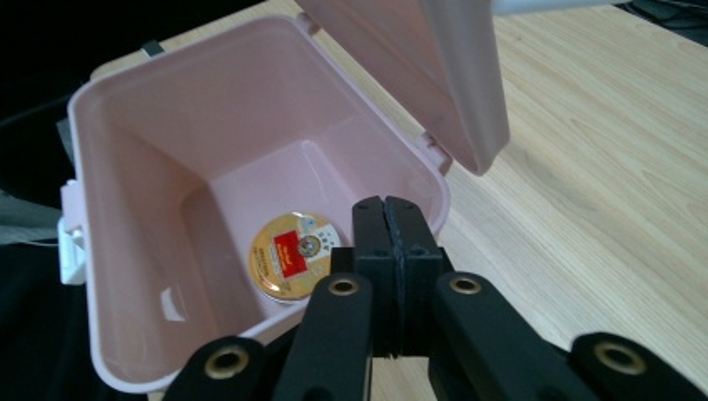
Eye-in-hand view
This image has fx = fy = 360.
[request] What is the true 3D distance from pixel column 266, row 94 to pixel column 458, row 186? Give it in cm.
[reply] Looks like 18.2 cm.
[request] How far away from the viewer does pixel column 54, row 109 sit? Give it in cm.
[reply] Its depth is about 40.9 cm.
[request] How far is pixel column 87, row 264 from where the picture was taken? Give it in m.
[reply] Its depth is about 0.158 m.
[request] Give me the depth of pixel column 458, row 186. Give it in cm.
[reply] 31.3 cm, roughly.
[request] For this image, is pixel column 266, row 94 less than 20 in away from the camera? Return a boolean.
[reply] true
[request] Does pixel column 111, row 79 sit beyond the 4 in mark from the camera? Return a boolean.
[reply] true
